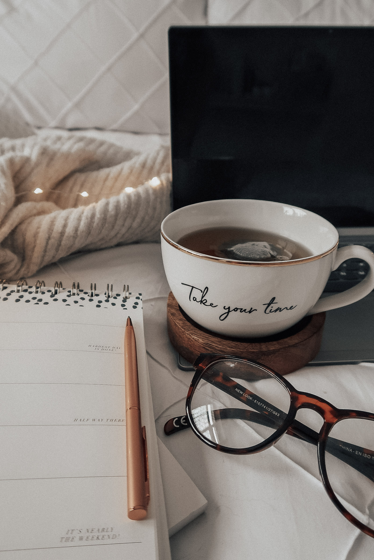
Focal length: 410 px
[request] Would you mind estimating how wide the rose gold pen is, in cm? Just the number.
[reply] 0.8
[request] Would you mind estimating how wide the eyeglass lens at 239,404 is, in cm? Just the number.
[reply] 5.0
[request] Tell me the distance between the camera and the pen clip. Give it in cm. Just the number.
[reply] 18.6
[request] Please estimate how far the rose gold pen at 134,433 lies from the tea bag at 254,251. Give it in cm. Just the number.
[reply] 13.6
[request] Tell me the distance from the viewpoint to the tea bag. Give it in cm. Just the number.
[reply] 27.0
[request] Where along the depth axis is the wooden coaster, counting from the camera, in cm? Just the number.
[reply] 25.5
[request] Estimate depth: the eyeglass lens at 239,404. Give it in cm. Just the number.
[reply] 23.6
